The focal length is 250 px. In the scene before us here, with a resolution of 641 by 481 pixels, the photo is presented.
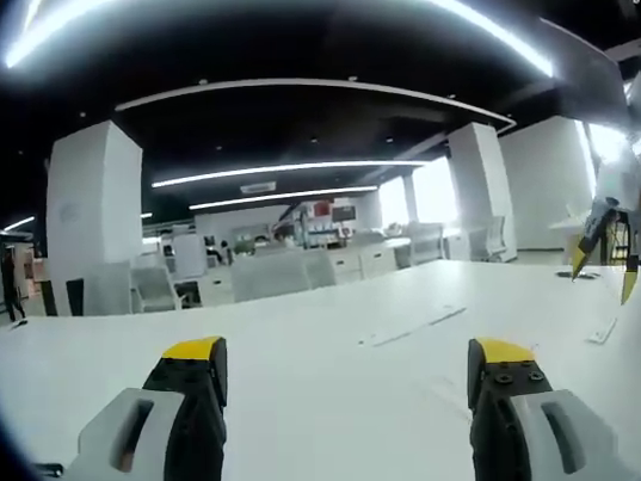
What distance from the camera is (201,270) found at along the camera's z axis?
2180 millimetres

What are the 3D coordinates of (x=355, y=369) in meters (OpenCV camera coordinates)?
(0.052, 0.209, 0.371)

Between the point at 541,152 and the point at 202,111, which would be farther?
the point at 541,152

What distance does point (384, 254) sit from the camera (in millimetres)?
2566

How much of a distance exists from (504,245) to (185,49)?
4.24 meters

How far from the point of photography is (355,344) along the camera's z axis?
0.47 metres

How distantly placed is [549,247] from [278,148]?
5.03m

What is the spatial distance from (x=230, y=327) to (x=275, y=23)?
2266 millimetres

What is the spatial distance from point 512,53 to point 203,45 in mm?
3259

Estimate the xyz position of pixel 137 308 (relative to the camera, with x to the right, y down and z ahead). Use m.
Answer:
(-1.814, 0.667, 1.950)

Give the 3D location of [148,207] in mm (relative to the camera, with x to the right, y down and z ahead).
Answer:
(-3970, -730, 4806)

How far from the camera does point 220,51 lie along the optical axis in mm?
1739

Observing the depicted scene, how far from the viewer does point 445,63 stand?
82.48 inches

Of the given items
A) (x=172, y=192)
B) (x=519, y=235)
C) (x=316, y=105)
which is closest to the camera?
(x=316, y=105)

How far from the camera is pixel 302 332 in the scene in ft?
1.90

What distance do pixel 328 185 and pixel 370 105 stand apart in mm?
2378

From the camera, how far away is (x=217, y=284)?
213.9 cm

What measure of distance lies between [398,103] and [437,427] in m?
3.60

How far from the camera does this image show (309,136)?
147.26 inches

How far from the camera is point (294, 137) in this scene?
3728mm

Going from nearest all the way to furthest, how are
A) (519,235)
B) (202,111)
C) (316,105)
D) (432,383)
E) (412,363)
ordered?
(432,383) < (412,363) < (202,111) < (316,105) < (519,235)

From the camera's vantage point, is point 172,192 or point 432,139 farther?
point 172,192

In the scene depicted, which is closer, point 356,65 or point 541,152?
point 356,65
